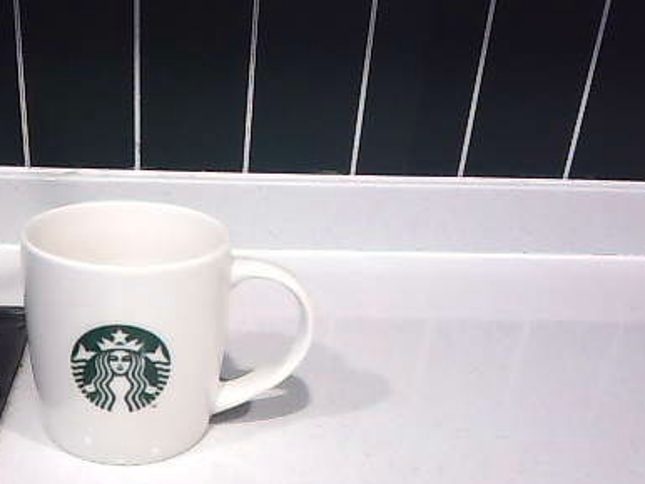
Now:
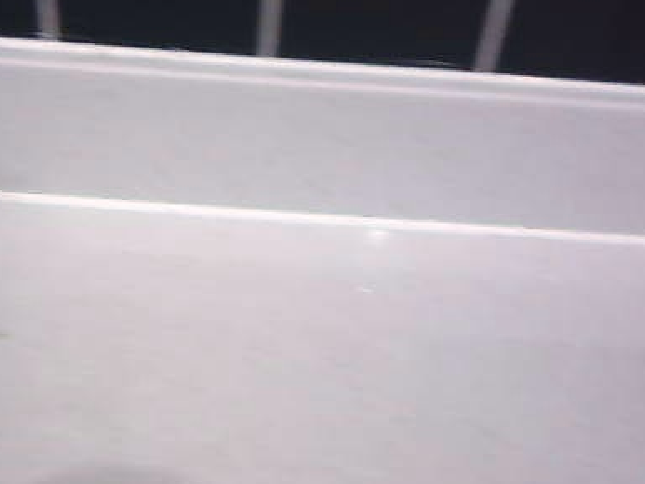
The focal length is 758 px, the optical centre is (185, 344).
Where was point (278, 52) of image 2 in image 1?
[250, 170]
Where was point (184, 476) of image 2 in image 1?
[231, 335]
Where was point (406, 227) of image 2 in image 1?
[324, 254]
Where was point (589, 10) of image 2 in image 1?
[397, 143]
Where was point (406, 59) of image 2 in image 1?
[314, 170]
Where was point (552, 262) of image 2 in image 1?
[398, 265]
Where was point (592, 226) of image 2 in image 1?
[419, 248]
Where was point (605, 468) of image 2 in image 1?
[413, 327]
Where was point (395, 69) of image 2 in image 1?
[309, 175]
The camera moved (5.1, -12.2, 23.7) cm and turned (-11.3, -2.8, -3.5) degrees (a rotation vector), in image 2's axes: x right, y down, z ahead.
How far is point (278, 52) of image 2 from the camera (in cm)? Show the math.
Same point in image 1: (250, 170)
Lens distortion: small
Without the rotation = (250, 170) rotated by (11.3, 2.8, 3.5) degrees = (309, 7)
Disparity in y = 7 - 52 = -45 px
Pixels from centre = 7 - 344 = -337 px
Depth = (focal length · move down - pixels from centre · move ahead) / disparity = (758 · (-12.2) - (-337) · 23.7) / (-45) = (-9247.6 - (-7986.9)) / (-45) = -1260.7 / (-45) = 28.0 cm
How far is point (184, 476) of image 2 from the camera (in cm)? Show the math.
Same point in image 1: (231, 335)
Lens distortion: small
Without the rotation = (231, 335) rotated by (11.3, 2.8, 3.5) degrees = (275, 187)
Disparity in y = 187 - 476 = -289 px
Pixels from centre = 187 - 344 = -157 px
Depth = (focal length · move down - pixels from centre · move ahead) / disparity = (758 · (-12.2) - (-157) · 23.7) / (-289) = (-9247.6 - (-3720.9)) / (-289) = -5526.7 / (-289) = 19.1 cm
